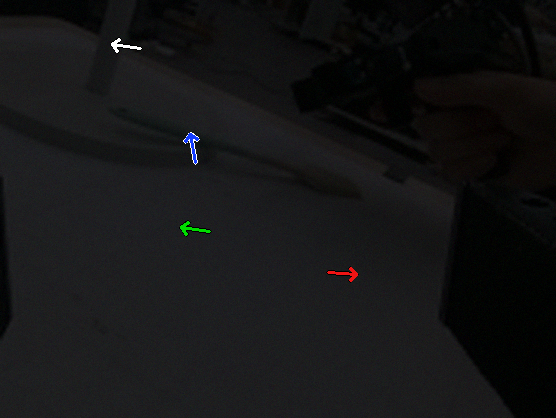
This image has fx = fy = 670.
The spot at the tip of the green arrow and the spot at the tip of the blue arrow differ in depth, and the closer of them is the spot at the tip of the green arrow.
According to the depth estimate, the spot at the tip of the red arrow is 42.4 centimetres from the camera.
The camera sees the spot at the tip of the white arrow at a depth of 49.5 centimetres.
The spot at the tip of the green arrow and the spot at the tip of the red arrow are 11.3 centimetres apart.
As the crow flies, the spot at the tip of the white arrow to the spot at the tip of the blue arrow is 9.6 centimetres.
